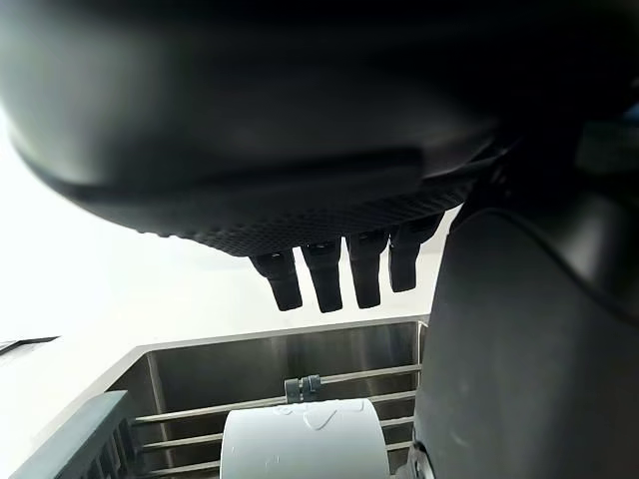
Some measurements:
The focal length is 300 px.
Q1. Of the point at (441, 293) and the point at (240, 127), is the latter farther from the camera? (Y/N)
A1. N

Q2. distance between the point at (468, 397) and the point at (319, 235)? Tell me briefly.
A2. roughly 57 mm

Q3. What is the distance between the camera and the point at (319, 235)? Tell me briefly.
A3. Maybe 86 mm.

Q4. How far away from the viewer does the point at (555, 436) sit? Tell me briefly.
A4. 58 mm.

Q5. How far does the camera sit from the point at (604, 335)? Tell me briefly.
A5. Close to 51 mm.

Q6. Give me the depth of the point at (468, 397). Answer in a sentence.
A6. It's roughly 76 mm from the lens.

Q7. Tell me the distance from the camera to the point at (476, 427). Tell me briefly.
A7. Approximately 74 mm.

